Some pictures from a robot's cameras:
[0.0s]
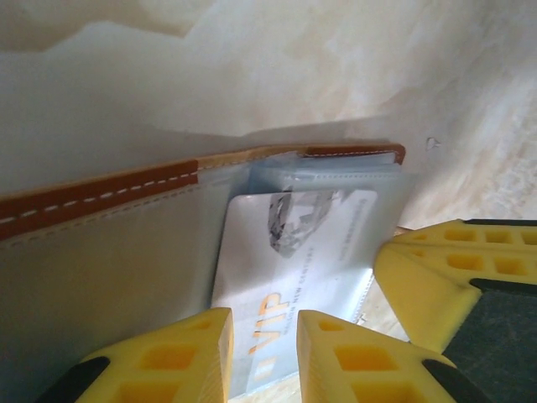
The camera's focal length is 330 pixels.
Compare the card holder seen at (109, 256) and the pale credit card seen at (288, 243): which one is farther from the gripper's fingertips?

The card holder.

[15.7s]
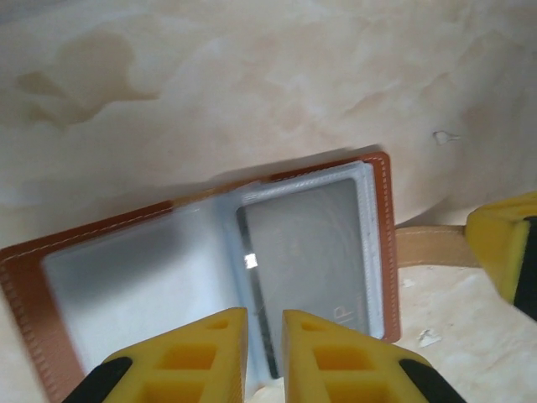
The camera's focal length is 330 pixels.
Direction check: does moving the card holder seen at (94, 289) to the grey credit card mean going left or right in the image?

Right.

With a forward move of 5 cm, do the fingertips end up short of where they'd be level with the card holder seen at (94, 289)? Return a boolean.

False

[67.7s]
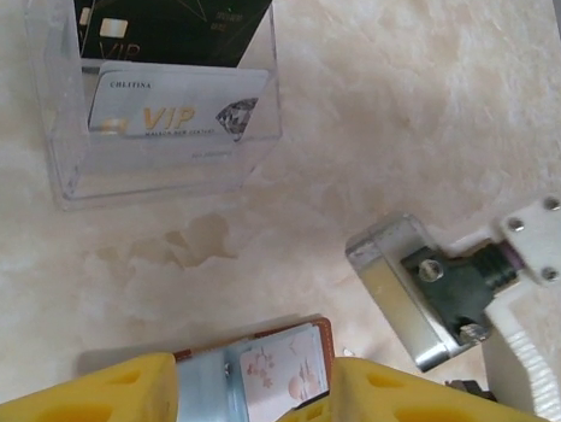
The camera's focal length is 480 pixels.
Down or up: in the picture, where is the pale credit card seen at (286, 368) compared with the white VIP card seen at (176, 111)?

Down.

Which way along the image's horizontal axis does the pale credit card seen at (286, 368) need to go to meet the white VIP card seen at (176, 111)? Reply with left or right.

Left.

